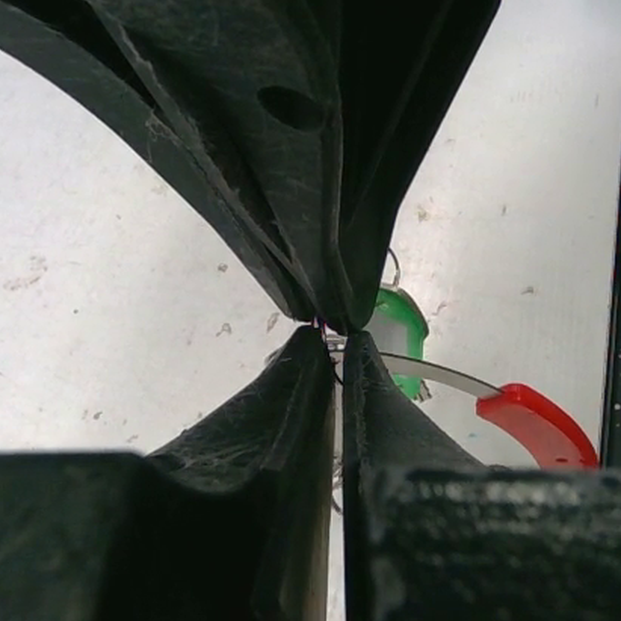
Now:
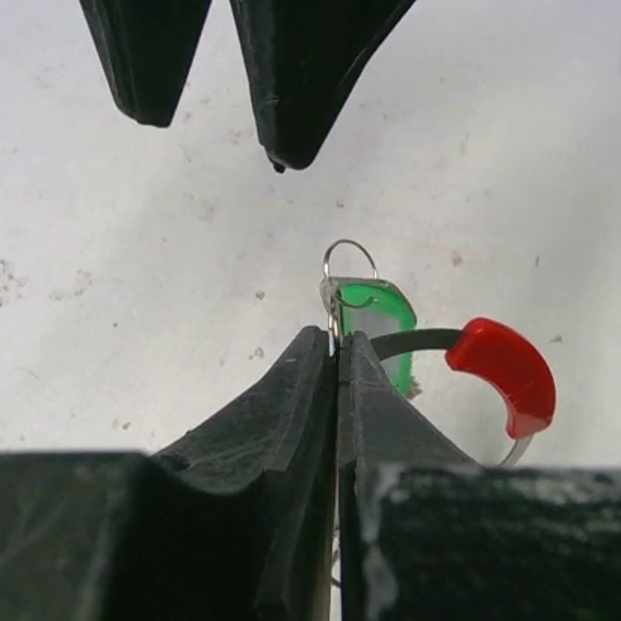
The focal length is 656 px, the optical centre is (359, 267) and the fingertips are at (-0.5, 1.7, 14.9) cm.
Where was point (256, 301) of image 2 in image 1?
[218, 274]
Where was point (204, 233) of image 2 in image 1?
[159, 206]
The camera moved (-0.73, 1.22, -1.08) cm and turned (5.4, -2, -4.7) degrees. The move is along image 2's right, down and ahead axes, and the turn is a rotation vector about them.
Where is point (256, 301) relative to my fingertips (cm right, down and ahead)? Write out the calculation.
Same point in image 1: (218, 274)
Lens distortion: small
Without the rotation = (218, 274) rotated by (-5.4, 2, 4.7) degrees = (239, 325)
Shift in y = 325 - 301 = 24 px
Pixels from centre = 325 - 267 = 58 px
Depth = (focal length × move down - pixels from centre × move ahead) / shift = (656 × 1.22 - 58 × (-1.08)) / 24 = (800.32 - (-62.64)) / 24 = 862.96 / 24 = 36.0 cm
Right of the camera = (x - centre x) × depth / focal length = (256 - 359) × 36.0 / 656 = -5.7 cm
Down from the camera = (y - centre y) × depth / focal length = (301 - 267) × 36.0 / 656 = 1.9 cm
Offset = (right, down, depth) - fingertips = (-5.7, 1.9, 36.0) - (-0.5, 1.7, 14.9) = (-5.2, 0.2, 21.1) cm
If I closed now, would that point be between the fingertips? no
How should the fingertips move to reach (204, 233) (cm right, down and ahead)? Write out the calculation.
Same point in image 1: (159, 206)
Lens distortion: small
Without the rotation = (159, 206) rotated by (-5.4, 2, 4.7) degrees = (188, 253)
Shift in y = 253 - 233 = 20 px
Pixels from centre = 253 - 267 = -14 px
Depth = (focal length × move down - pixels from centre × move ahead) / shift = (656 × 1.22 - (-14) × (-1.08)) / 20 = (800.32 - 15.12) / 20 = 785.2 / 20 = 39.3 cm
Right of the camera = (x - centre x) × depth / focal length = (204 - 359) × 39.3 / 656 = -9.3 cm
Down from the camera = (y - centre y) × depth / focal length = (233 - 267) × 39.3 / 656 = -2.0 cm
Offset = (right, down, depth) - fingertips = (-9.3, -2.0, 39.3) - (-0.5, 1.7, 14.9) = (-8.8, -3.7, 24.4) cm
If I closed now, would that point be between the fingertips? no
